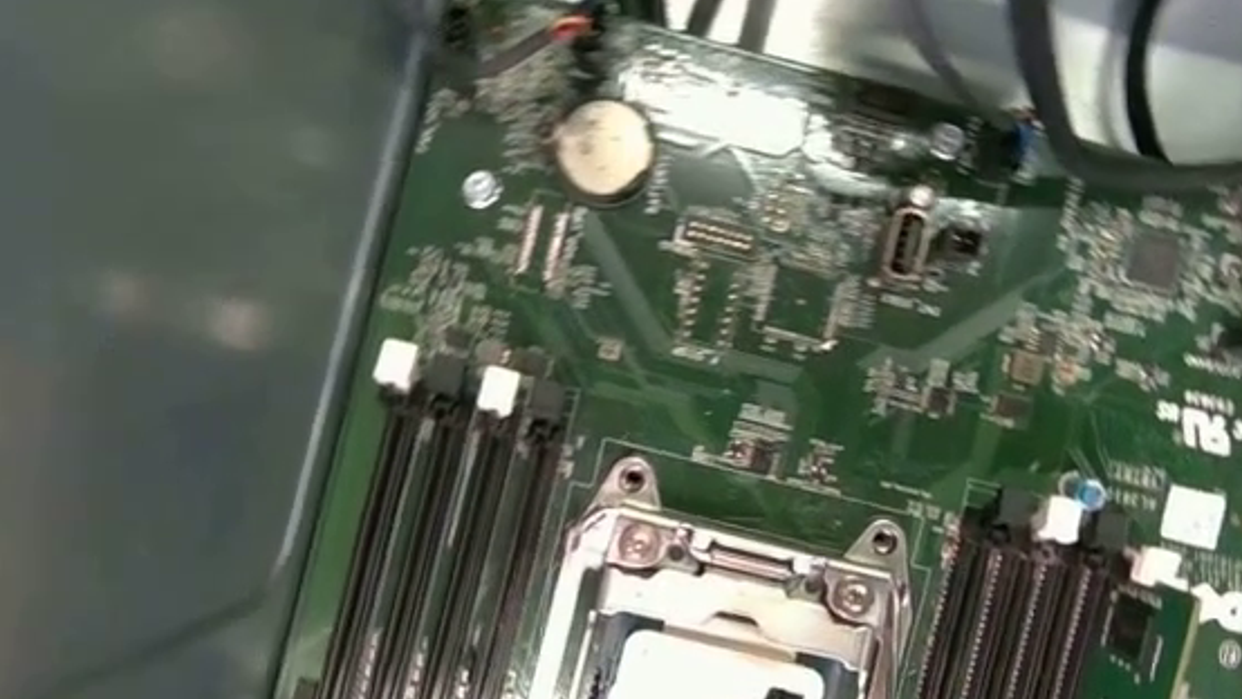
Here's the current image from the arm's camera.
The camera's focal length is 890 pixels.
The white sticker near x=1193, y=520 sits 19.7 cm from the camera.
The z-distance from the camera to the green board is 19.3 cm.
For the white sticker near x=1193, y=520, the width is 1.4 cm.
